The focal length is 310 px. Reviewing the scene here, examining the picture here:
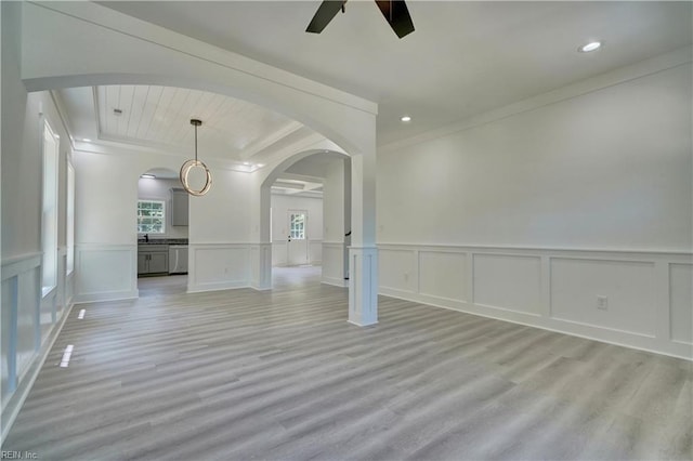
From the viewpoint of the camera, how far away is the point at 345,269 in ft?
22.0

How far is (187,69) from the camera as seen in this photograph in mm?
2463

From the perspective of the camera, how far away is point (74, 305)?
461 centimetres

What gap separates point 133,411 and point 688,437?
3071mm

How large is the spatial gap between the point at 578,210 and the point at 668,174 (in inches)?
28.7

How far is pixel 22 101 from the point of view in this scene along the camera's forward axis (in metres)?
1.89

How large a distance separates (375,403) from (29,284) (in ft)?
8.50

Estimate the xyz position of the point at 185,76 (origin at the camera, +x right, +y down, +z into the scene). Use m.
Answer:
(-1.26, -1.21, 2.45)

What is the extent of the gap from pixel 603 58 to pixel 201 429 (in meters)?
4.24

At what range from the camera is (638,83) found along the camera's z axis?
2.96m

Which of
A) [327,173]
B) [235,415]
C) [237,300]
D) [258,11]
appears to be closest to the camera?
[235,415]

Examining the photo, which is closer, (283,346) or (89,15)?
(89,15)

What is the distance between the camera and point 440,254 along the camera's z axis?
4.73 meters

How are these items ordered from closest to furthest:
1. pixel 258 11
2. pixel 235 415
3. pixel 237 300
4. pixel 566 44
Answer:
pixel 235 415 < pixel 258 11 < pixel 566 44 < pixel 237 300

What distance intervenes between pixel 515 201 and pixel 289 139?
331 cm

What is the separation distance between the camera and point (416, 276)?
16.6 ft

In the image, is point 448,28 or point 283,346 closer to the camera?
point 448,28

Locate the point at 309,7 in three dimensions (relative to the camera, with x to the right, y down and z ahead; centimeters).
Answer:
(-26, -154, 216)

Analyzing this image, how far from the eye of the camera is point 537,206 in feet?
12.0

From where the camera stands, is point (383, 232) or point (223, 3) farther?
point (383, 232)

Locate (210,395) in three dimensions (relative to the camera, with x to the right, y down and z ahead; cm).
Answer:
(-89, 108, 205)

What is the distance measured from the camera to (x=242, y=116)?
13.5 feet

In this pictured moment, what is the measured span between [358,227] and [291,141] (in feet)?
6.96
